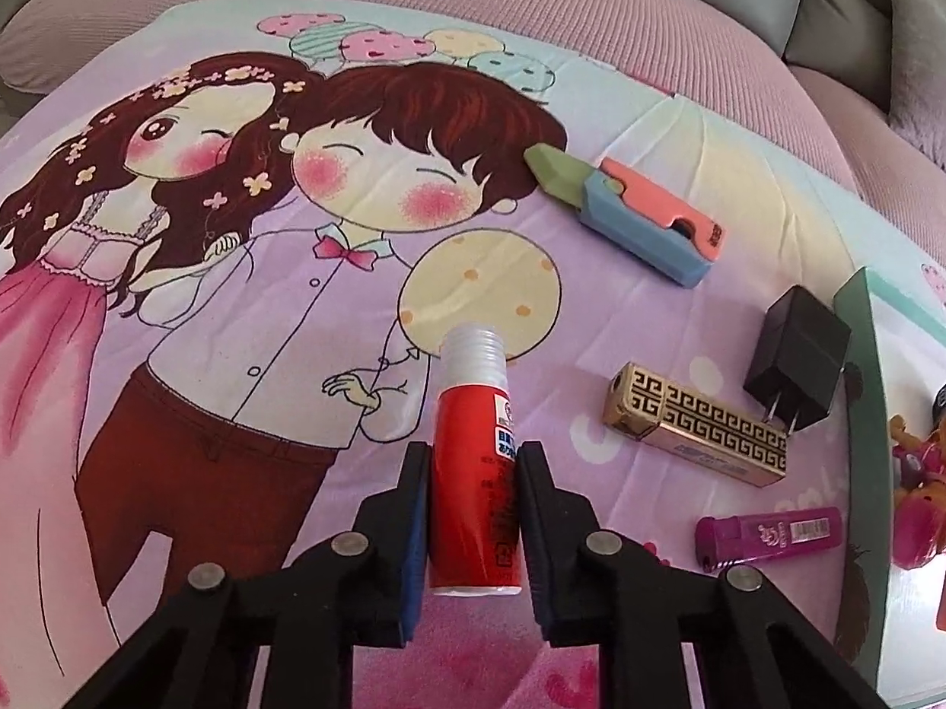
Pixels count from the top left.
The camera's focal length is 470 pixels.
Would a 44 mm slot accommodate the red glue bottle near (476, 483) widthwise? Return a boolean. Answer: True
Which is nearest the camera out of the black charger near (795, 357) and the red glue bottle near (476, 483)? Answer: The red glue bottle.
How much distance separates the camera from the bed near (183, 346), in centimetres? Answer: Around 14.7 cm.
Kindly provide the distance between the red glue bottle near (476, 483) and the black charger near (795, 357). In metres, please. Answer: Around 0.150 m.
